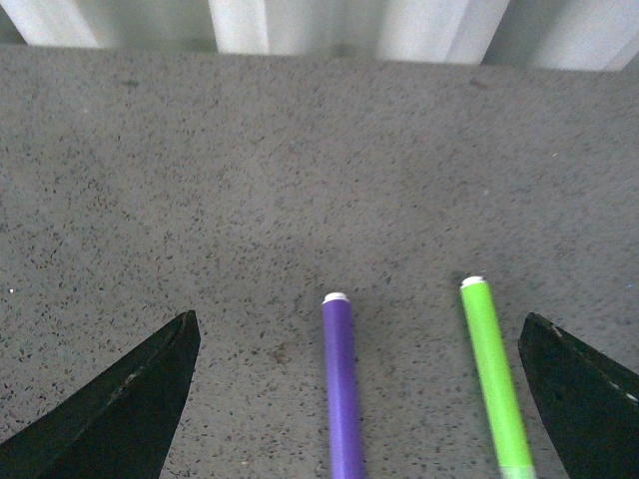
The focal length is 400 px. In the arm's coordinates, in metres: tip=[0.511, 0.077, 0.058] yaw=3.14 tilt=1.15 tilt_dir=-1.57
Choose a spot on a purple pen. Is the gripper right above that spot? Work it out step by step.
Purple pen: at (346, 461)
Spot straight below the gripper: (333, 424)
Error right in the picture ≈ 0.006 m
Error up in the picture ≈ -0.016 m
Picture right, in the arm's axes = (cos(yaw), sin(yaw)) = (cos(3.14), sin(3.14)) = (-1.000, 0.002)
Picture up, in the arm's axes = (-sin(yaw), cos(yaw)) = (-0.002, -1.000)
Move = error right × picture right + error up × picture up = 0.006 × (-1.000, 0.002) + (-0.016) × (-0.002, -1.000) = (-0.006, 0.016) m
Goal = tip + move = (0.511, 0.077) + (-0.006, 0.016) = (0.505, 0.093) m
Distance to move = √((-0.006)² + 0.016²) = 0.017 m
Lined up (within 0.02 m)? 0.017 < 0.02, so yes
